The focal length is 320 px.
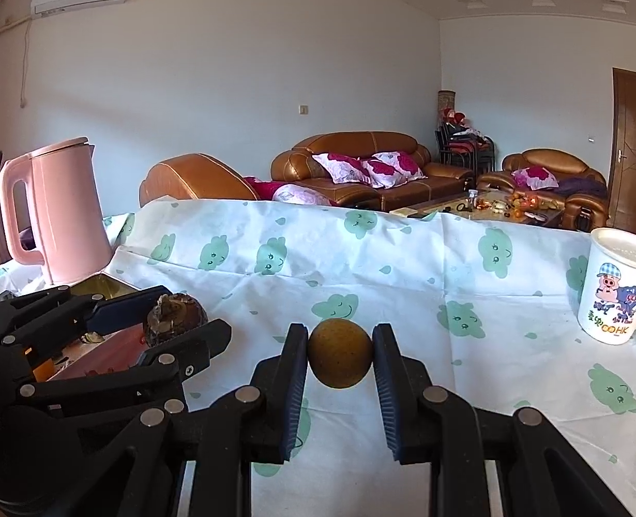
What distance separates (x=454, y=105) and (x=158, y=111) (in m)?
3.91

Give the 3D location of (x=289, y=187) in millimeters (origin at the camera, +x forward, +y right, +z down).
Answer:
(1571, -144, -358)

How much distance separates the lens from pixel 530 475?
0.04m

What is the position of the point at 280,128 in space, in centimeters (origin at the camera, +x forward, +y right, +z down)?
(275.3, -35.8, -119.5)

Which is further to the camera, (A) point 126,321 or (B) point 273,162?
(B) point 273,162

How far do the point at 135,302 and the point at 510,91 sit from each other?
464.4 centimetres

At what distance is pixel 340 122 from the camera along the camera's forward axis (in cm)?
313.5

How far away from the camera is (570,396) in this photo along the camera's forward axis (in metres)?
0.17

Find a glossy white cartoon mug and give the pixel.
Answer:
(618, 293)

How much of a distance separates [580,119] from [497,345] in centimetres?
427.5

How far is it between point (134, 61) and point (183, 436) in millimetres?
2686

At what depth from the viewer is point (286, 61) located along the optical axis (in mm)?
2553

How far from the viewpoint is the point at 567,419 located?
152 mm

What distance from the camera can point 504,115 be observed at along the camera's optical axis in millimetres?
3419

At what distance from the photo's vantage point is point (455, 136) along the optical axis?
12.098ft

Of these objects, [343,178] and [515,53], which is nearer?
[343,178]

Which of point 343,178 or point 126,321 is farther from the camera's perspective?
point 343,178

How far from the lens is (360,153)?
295.7cm
